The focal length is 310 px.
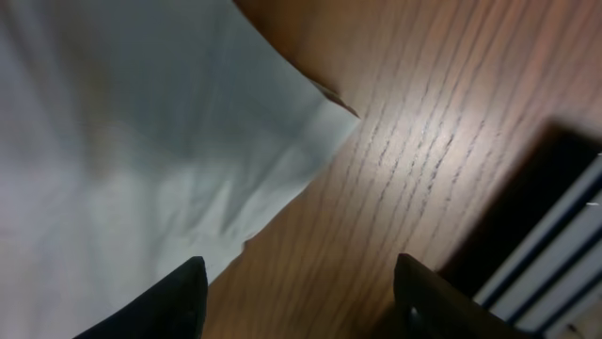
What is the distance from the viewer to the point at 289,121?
0.430 feet

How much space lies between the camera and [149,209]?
0.494 ft

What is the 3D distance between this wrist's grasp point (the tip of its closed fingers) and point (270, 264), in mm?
76

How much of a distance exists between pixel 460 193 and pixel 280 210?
0.088m

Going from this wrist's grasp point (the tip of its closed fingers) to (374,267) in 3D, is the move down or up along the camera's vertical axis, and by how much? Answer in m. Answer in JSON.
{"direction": "down", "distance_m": 0.021}

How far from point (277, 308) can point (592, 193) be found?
16.4cm

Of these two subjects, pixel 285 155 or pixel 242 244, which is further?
pixel 242 244

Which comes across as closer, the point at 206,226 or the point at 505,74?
the point at 505,74

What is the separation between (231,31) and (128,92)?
50 millimetres

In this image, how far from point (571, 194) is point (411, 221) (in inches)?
2.57

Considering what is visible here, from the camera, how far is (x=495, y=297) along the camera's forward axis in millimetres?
151

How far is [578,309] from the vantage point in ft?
0.507

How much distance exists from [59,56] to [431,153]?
160 mm

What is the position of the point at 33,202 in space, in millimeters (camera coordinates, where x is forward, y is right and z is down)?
(148, -129, 17)

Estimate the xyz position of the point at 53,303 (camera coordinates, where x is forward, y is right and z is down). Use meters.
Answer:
(0.179, -0.145, 0.080)

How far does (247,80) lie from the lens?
123 mm

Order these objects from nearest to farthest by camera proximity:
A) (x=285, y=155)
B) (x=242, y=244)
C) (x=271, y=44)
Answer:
(x=271, y=44) < (x=285, y=155) < (x=242, y=244)

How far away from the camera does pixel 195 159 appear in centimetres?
13.9

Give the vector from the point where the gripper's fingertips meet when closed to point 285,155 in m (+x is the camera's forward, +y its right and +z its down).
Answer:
(0.044, -0.006, -0.040)

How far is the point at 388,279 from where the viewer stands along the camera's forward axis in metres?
0.173

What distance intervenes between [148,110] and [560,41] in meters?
0.168

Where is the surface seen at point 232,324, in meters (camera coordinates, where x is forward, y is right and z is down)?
(0.189, -0.041, 0.097)

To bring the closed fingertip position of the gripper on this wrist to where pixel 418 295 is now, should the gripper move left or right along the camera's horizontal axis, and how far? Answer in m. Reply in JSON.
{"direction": "right", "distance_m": 0.031}

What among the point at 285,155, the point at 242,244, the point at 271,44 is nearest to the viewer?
the point at 271,44

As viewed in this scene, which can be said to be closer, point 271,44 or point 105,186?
point 271,44

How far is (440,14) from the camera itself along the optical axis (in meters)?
0.113

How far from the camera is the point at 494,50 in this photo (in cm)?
11.9
